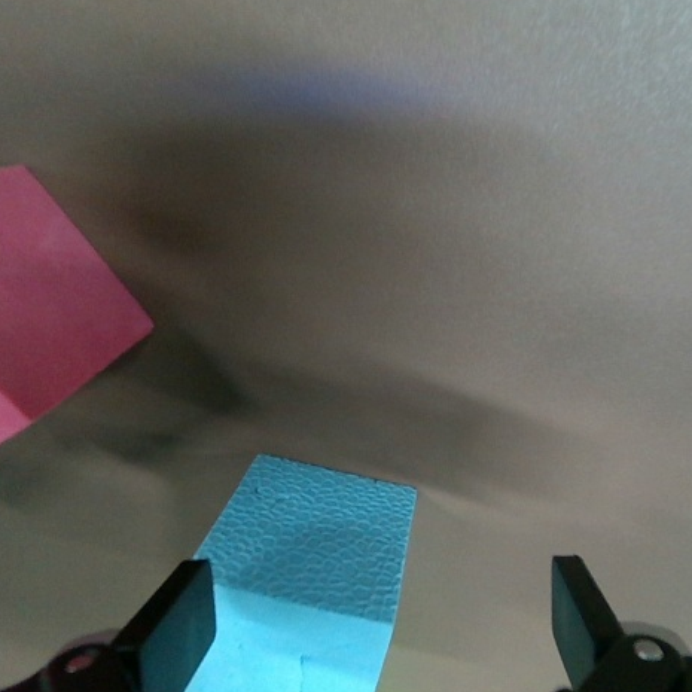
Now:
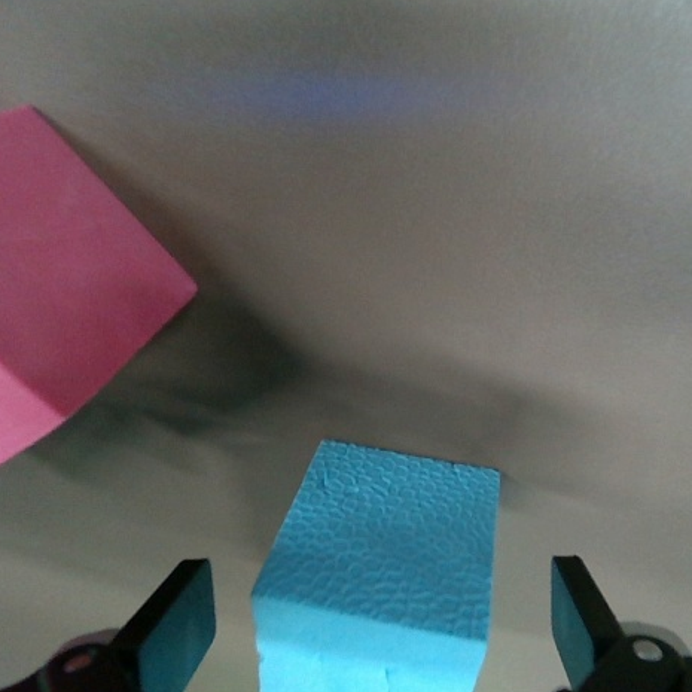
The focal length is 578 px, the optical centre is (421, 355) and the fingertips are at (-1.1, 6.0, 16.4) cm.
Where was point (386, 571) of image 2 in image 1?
[308, 563]
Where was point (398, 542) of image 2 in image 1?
[320, 541]
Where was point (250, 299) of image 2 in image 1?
[201, 336]
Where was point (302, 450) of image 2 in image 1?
[239, 467]
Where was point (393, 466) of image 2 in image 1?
[321, 479]
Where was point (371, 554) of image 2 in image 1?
[295, 549]
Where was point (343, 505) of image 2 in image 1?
[273, 508]
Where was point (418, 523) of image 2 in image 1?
[340, 526]
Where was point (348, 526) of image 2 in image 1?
[277, 525]
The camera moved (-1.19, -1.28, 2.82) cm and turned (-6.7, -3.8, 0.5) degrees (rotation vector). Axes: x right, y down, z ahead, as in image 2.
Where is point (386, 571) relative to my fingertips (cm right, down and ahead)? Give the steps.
Same point in image 1: (308, 563)
Lens distortion: small
With the camera's turn undone = (308, 563) rotated by (6.7, 3.8, -0.5) degrees = (352, 488)
Parallax in y = 488 − 571 = -83 px
Pixels from centre = 488 − 355 = 133 px
Depth = (focal length × move down − pixels from centre × move ahead) / parallax = (578 × (-1.28) − 133 × 2.82) / (-83) = (-739.84 − 375.06) / (-83) = -1114.9 / (-83) = 13.4 cm
Right of the camera = (x − centre x) × depth / focal length = (386 − 421) × 13.4 / 578 = -0.8 cm
Down from the camera = (y − centre y) × depth / focal length = (571 − 355) × 13.4 / 578 = 5.0 cm
From the fingertips = (right, down, depth) − fingertips = (-0.8, 5.0, 13.4) − (-1.1, 6.0, 16.4) = (0.3, -1.0, -3.0) cm
If I closed now, would that point be between the fingertips? maybe
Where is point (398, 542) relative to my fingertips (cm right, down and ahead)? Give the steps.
Same point in image 1: (320, 541)
Lens distortion: small
With the camera's turn undone = (320, 541) rotated by (6.7, 3.8, -0.5) degrees = (363, 468)
Parallax in y = 468 − 542 = -74 px
Pixels from centre = 468 − 355 = 113 px
Depth = (focal length × move down − pixels from centre × move ahead) / parallax = (578 × (-1.28) − 113 × 2.82) / (-74) = (-739.84 − 318.66) / (-74) = -1058.5 / (-74) = 14.3 cm
Right of the camera = (x − centre x) × depth / focal length = (398 − 421) × 14.3 / 578 = -0.6 cm
Down from the camera = (y − centre y) × depth / focal length = (542 − 355) × 14.3 / 578 = 4.6 cm
From the fingertips = (right, down, depth) − fingertips = (-0.6, 4.6, 14.3) − (-1.1, 6.0, 16.4) = (0.5, -1.4, -2.1) cm
If I closed now, would that point be between the fingertips? maybe
